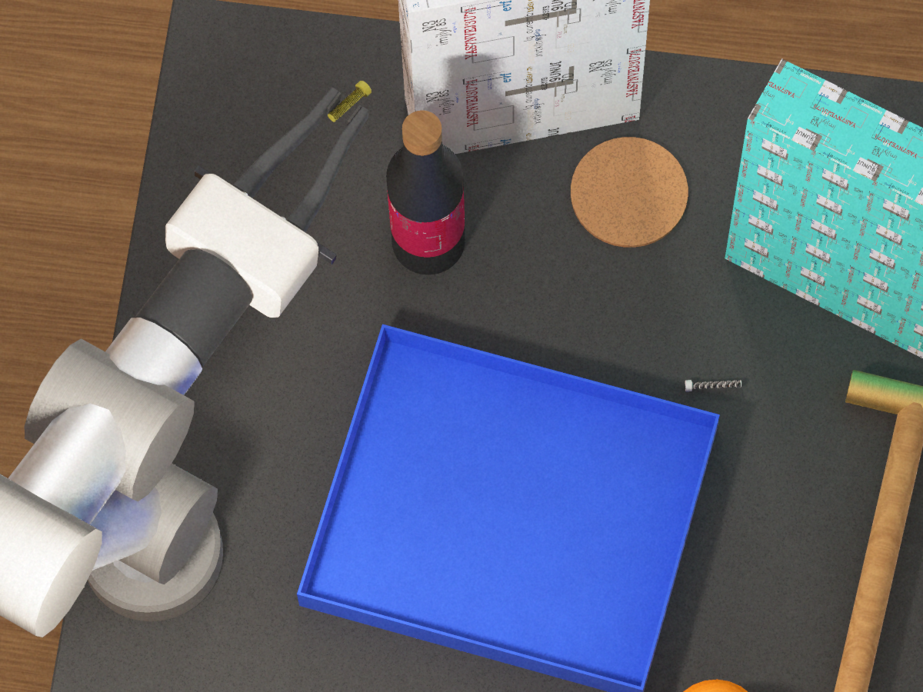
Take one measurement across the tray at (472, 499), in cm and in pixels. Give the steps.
True span ≈ 28.2 cm
Edge pixels: (339, 462), (681, 558)
Span in the image = √((681 − 339)² + (558 − 462)²) = 355 px
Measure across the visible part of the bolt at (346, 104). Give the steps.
True span ≈ 3.9 cm
Edge pixels: (331, 120), (367, 84)
Span in the image = √((367 − 331)² + (120 − 84)²) = 51 px
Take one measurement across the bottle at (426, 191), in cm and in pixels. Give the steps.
True span ≈ 5.9 cm
Edge pixels: (388, 194), (463, 190)
Span in the image = √((463 − 388)² + (194 − 190)²) = 75 px
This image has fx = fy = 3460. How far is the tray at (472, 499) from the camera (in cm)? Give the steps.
Depth = focal length × true span / span in the image = 3460 × 28.2 / 355 = 274.9 cm
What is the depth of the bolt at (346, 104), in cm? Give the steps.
Depth = focal length × true span / span in the image = 3460 × 3.9 / 51 = 264.6 cm
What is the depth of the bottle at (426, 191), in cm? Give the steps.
Depth = focal length × true span / span in the image = 3460 × 5.9 / 75 = 272.2 cm
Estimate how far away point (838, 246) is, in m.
2.68
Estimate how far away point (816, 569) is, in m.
2.73
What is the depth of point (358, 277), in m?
2.82
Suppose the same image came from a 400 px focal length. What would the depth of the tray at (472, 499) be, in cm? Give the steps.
Depth = focal length × true span / span in the image = 400 × 28.2 / 355 = 31.8 cm
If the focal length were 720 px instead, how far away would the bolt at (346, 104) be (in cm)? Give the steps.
Depth = focal length × true span / span in the image = 720 × 3.9 / 51 = 55.1 cm
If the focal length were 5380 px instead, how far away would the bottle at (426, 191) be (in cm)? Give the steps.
Depth = focal length × true span / span in the image = 5380 × 5.9 / 75 = 423.2 cm
